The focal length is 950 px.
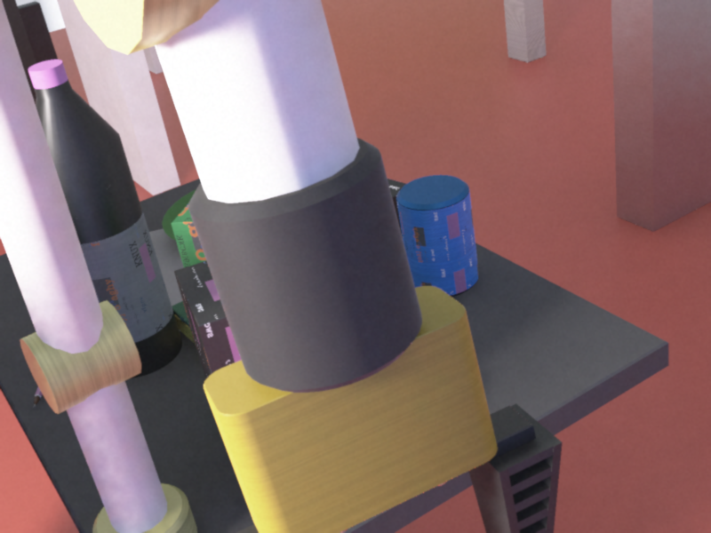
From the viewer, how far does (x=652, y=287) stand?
2.18 m

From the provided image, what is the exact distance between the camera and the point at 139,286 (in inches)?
35.98

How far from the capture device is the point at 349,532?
0.73 metres

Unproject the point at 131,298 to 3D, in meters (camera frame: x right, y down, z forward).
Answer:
(-0.215, 0.030, 0.912)

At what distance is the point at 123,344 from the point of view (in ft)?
2.10

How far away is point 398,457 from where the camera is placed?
0.28 metres

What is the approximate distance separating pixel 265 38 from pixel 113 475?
52.3cm

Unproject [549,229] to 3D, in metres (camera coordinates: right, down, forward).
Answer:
(0.507, -0.096, 2.486)

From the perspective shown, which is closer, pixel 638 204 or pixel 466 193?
pixel 466 193

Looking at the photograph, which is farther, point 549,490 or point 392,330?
point 549,490

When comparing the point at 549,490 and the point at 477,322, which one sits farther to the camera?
the point at 477,322

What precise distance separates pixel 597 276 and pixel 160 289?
4.990 ft

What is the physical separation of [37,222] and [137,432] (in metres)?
0.19

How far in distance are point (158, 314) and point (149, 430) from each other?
0.12 meters

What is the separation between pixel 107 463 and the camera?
67.5 centimetres

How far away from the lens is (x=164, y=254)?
117.5 centimetres

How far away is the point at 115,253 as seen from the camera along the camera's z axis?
887 mm
